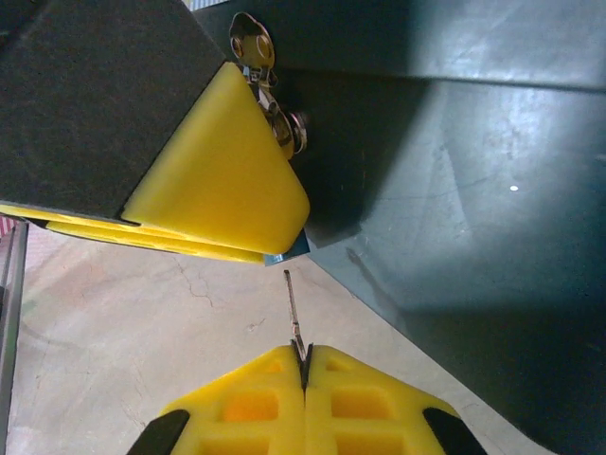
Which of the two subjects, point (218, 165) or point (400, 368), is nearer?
point (218, 165)

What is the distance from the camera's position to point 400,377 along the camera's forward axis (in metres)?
0.133

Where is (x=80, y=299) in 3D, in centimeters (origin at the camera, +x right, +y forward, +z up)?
(-18.2, 30.8, -5.9)

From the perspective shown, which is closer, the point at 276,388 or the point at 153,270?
the point at 276,388

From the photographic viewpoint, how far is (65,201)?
6.2cm

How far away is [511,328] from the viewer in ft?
0.199

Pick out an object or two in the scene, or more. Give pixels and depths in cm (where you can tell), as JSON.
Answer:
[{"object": "key", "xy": [293, 308]}, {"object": "padlock", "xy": [285, 257], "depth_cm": 9.6}]

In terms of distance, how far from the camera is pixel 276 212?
0.087 m

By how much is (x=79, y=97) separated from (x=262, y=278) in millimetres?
153

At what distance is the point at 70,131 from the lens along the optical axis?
0.202 ft

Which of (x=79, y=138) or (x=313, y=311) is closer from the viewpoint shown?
(x=79, y=138)

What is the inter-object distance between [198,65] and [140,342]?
0.202m

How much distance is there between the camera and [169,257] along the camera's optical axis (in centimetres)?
27.4

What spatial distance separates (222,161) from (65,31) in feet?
0.107

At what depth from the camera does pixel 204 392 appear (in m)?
0.070

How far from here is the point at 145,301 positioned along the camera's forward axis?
0.827ft

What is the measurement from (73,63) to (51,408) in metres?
0.251

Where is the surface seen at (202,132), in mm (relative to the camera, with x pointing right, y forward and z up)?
(-18, 68, 18)
